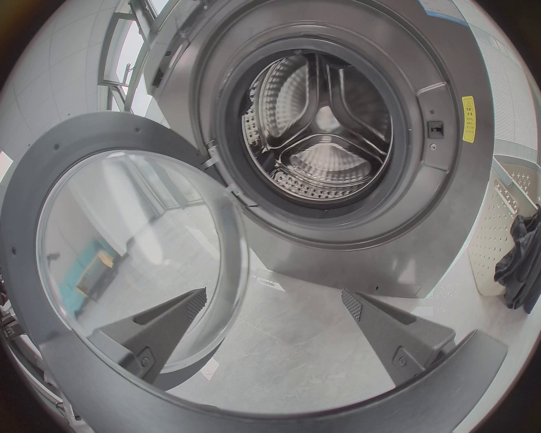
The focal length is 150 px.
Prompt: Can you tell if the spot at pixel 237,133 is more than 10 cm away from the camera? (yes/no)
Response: yes

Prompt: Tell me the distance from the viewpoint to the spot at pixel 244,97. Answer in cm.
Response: Approximately 20.8 cm.

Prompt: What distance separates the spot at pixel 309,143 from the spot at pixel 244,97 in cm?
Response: Around 31.5 cm, point to point.

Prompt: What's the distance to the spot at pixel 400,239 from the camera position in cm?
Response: Its depth is about 19.8 cm.

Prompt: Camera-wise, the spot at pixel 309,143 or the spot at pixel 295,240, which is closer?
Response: Should be the spot at pixel 295,240.

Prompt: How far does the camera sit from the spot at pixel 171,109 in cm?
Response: Roughly 25.6 cm.

